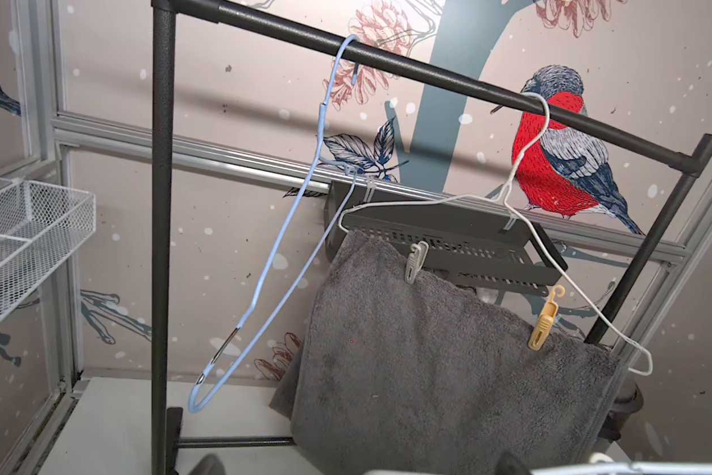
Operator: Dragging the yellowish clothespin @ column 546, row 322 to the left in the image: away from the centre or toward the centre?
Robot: toward the centre
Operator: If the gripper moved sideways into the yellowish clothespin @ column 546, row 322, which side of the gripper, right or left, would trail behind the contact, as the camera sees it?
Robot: left
